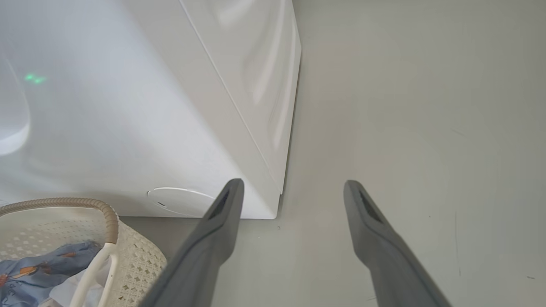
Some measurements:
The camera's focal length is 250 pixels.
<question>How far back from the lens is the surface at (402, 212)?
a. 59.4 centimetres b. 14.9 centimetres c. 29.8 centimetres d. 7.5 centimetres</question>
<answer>c. 29.8 centimetres</answer>
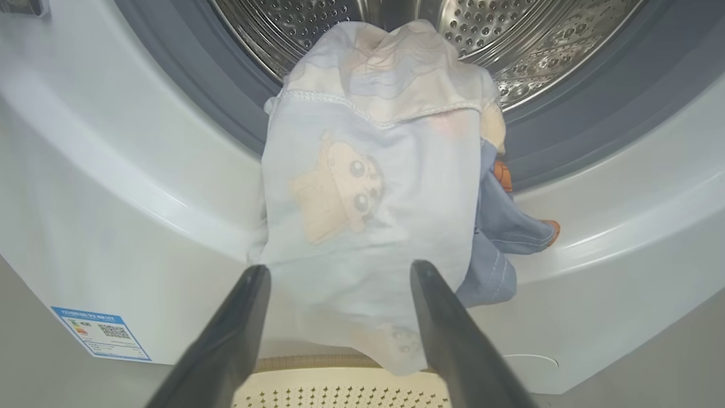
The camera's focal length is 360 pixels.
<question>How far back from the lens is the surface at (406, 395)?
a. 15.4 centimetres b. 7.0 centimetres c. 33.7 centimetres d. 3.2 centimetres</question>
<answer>c. 33.7 centimetres</answer>
